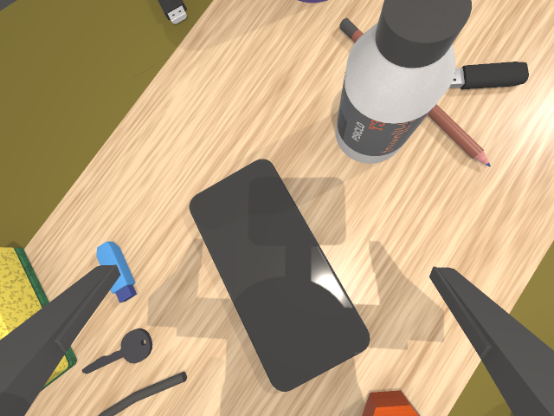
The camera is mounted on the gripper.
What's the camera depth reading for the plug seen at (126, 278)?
The camera is 19.2 cm from the plug seen at (126, 278).
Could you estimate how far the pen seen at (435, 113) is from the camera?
About 18.3 cm.
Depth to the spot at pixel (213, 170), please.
The depth is 20.6 cm.
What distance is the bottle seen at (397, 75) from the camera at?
It's roughly 11.1 cm from the lens.
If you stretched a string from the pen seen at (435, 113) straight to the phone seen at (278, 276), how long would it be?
Straight line: 15.4 cm.
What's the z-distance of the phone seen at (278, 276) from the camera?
That's 17.8 cm.
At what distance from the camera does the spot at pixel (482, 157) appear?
Around 17.5 cm.
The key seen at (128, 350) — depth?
18.8 cm.
